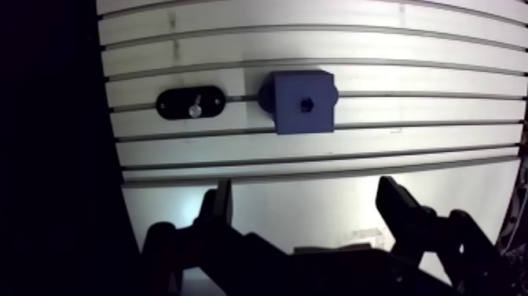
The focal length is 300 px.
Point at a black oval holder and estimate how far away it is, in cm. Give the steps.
Location: (214, 101)
Endpoints: (154, 105), (227, 100)
Apparent size = sqrt((227 - 154)^2 + (105 - 100)^2) = 73 px
Real size: about 10.8 cm
Distance from the camera = focal length * real size / apparent size = 300 * 10.8 / 73 = 44.4 cm
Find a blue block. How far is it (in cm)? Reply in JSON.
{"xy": [298, 122], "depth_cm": 37.6}
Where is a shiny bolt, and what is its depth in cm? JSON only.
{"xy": [194, 109], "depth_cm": 38.7}
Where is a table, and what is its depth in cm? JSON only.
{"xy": [392, 48], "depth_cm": 40.7}
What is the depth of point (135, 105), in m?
0.445
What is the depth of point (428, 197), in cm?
48.3
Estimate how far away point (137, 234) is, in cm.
50.2
